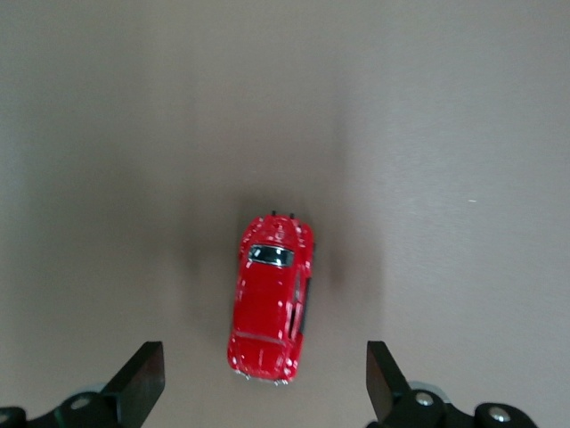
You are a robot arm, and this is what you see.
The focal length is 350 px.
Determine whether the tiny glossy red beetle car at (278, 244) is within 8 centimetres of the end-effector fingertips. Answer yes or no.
Yes.
